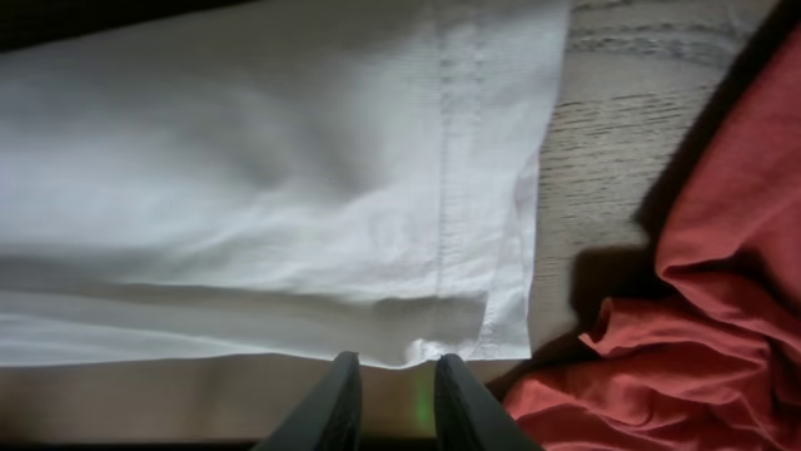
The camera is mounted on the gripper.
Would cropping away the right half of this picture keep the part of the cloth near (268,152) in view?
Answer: yes
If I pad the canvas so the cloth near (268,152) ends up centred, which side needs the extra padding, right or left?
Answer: left
